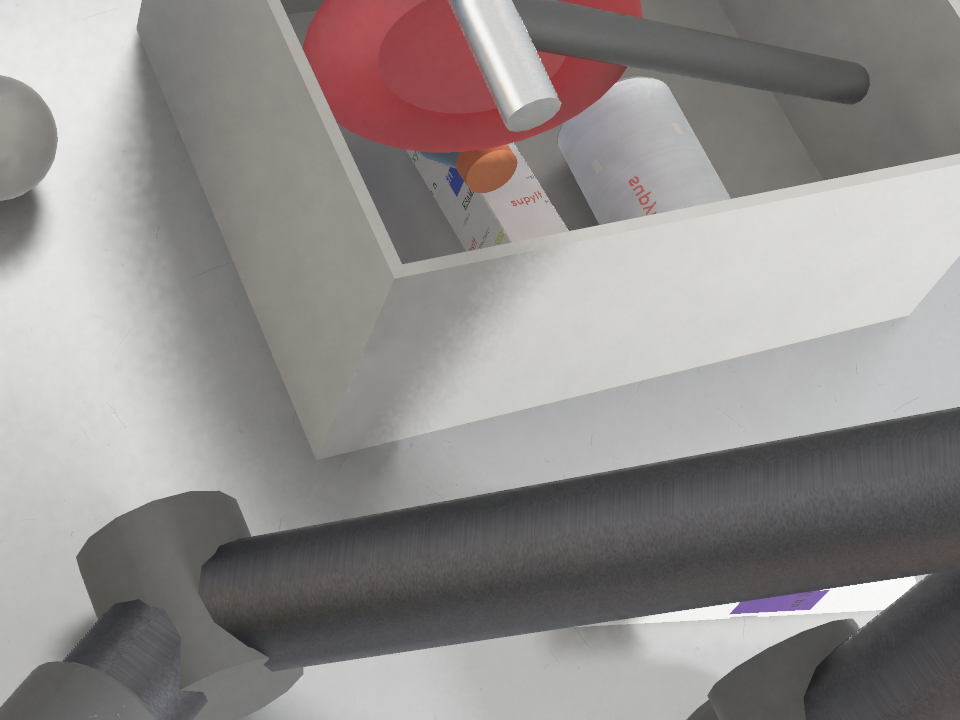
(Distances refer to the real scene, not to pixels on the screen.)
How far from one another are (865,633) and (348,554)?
22.7 centimetres

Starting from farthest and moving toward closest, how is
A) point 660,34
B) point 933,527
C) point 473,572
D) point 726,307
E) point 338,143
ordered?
point 726,307
point 660,34
point 338,143
point 473,572
point 933,527

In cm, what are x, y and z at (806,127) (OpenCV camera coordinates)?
(20.9, -14.9, 119.3)

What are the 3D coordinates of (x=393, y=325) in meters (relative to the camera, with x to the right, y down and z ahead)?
(-0.041, -0.016, 0.880)

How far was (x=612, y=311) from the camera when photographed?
0.967 metres

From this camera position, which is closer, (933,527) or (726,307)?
(933,527)

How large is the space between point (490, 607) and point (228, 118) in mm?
351

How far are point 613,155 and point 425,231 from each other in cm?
11.6

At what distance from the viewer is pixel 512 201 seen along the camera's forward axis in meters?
1.045

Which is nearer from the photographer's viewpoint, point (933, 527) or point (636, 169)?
point (933, 527)

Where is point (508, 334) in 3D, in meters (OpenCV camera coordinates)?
(0.014, -0.013, 0.940)

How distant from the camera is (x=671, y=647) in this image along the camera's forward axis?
38.47 inches

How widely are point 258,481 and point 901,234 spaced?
38.0 cm

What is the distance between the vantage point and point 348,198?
34.18 inches

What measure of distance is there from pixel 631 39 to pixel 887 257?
236 millimetres

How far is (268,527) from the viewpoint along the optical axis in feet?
3.110

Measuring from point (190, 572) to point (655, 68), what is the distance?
34.6 cm

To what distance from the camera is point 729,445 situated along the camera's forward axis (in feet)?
3.472

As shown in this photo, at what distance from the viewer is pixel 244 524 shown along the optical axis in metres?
0.862

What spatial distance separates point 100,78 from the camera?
42.16 inches

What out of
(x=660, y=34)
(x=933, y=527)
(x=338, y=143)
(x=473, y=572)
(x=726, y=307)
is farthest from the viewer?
(x=726, y=307)

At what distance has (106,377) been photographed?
0.968 m
